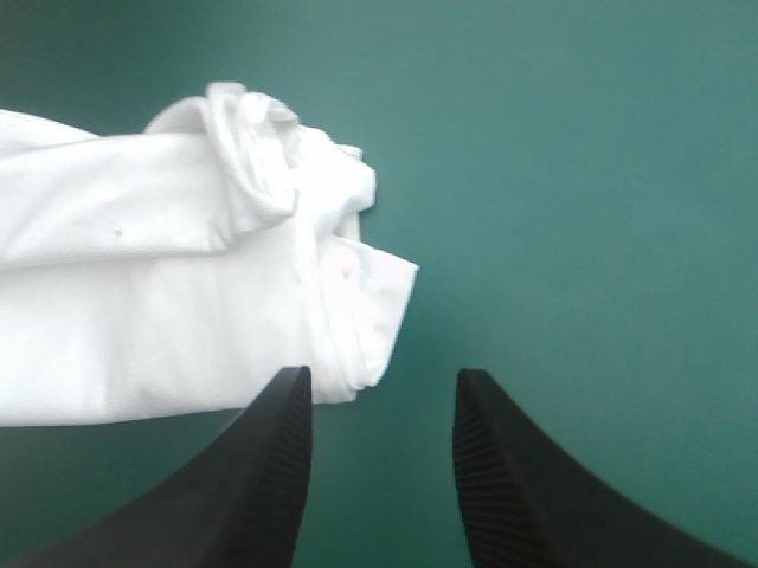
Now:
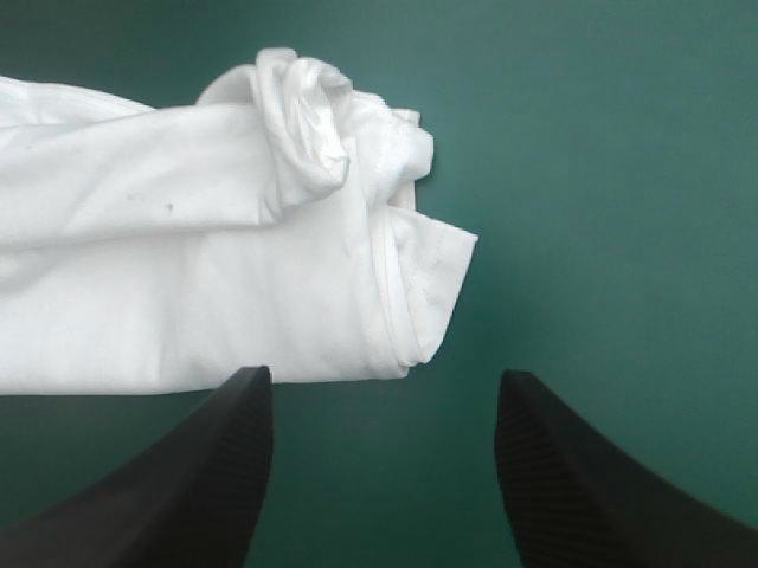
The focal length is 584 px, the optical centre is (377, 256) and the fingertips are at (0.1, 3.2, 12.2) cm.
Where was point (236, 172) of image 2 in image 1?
[186, 199]
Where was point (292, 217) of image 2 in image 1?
[244, 244]
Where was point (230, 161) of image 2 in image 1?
[180, 189]
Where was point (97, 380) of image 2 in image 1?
[39, 410]
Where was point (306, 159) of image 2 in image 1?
[257, 188]
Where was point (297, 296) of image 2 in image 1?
[249, 321]
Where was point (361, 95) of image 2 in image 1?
[307, 129]
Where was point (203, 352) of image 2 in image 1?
[152, 379]
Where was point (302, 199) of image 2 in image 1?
[254, 226]
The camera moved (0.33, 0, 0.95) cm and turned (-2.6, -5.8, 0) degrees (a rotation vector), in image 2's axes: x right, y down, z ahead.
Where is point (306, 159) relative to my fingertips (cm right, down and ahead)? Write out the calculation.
In image 1: (257, 188)
Lens distortion: small, but the parallax is too slight for a reliable depth
Depth ≈ 19.1 cm
Right of the camera = (x - centre x) * depth / focal length = (306 - 377) * 19.1 / 584 = -2.3 cm
Down from the camera = (y - centre y) * depth / focal length = (159 - 256) * 19.1 / 584 = -3.2 cm
Offset = (right, down, depth) - fingertips = (-2.3, -3.2, 19.1) - (0.1, 3.2, 12.2) = (-2.4, -6.4, 6.9) cm
Between the fingers? no
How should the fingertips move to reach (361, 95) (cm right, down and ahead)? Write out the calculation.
In image 1: (307, 129)
Lens distortion: small
Corrected for the turn = (307, 129) rotated by (2.6, 5.8, 0) degrees = (366, 102)
Parallax in y = 102 - 95 = 7 px, too small to triangulate
Depth ≈ 22.8 cm
Right of the camera = (x - centre x) * depth / focal length = (361 - 377) * 22.8 / 584 = -0.6 cm
Down from the camera = (y - centre y) * depth / focal length = (95 - 256) * 22.8 / 584 = -6.3 cm
Offset = (right, down, depth) - fingertips = (-0.6, -6.3, 22.8) - (0.1, 3.2, 12.2) = (-0.7, -9.5, 10.6) cm
Between the fingers? no
